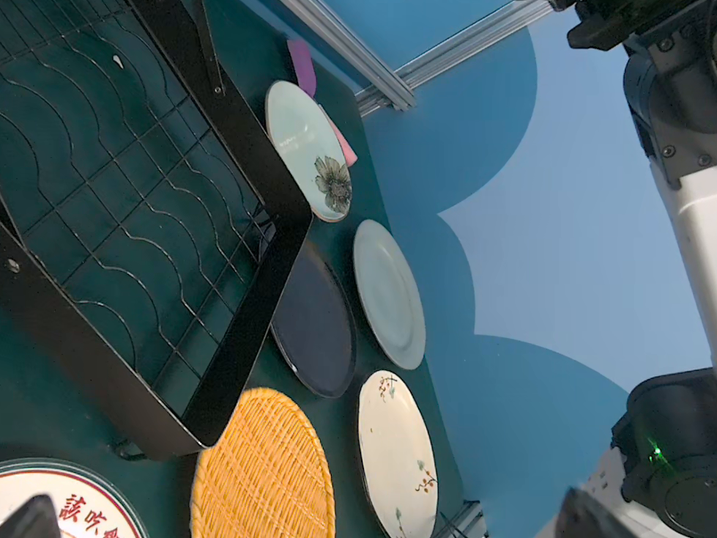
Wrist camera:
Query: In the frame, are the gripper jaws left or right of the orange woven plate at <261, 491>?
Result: Right.
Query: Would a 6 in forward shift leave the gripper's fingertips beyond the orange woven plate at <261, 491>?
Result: No.
